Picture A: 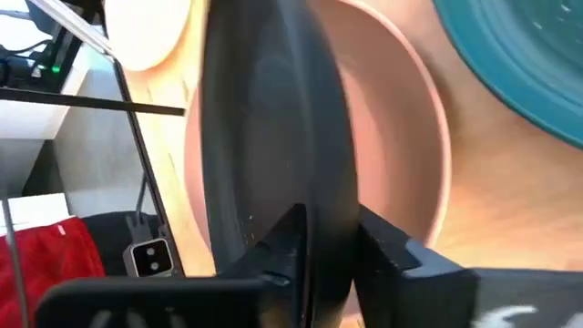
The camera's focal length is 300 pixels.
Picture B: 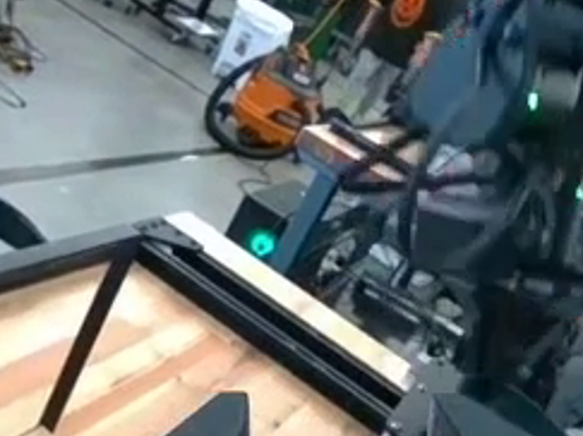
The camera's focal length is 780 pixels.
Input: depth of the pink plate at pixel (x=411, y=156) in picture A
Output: 6.2in
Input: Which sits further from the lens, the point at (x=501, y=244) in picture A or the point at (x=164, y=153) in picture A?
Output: the point at (x=164, y=153) in picture A
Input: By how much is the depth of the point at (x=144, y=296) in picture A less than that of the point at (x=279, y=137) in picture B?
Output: 176.1in
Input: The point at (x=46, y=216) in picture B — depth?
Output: 105.9in
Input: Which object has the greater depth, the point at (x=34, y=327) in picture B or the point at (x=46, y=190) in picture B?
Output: the point at (x=46, y=190) in picture B
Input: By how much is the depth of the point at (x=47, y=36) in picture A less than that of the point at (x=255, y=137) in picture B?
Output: 157.0in
